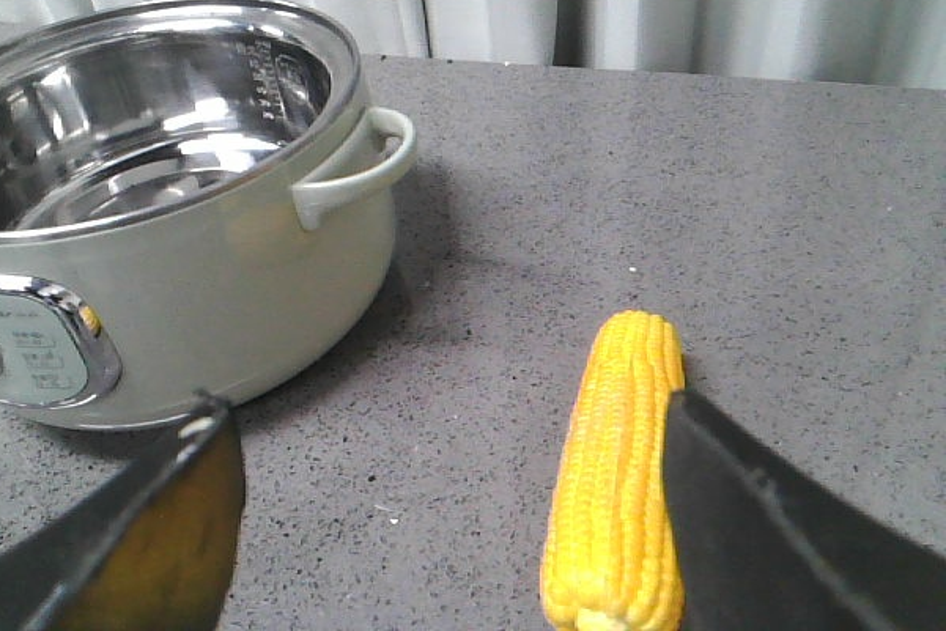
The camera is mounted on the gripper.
**In this picture, the corn is left of the gripper or right?
(1) right (2) left**
1

**Give me the depth of the corn.
(1) 65 millimetres (2) 522 millimetres (3) 130 millimetres (4) 260 millimetres**
4

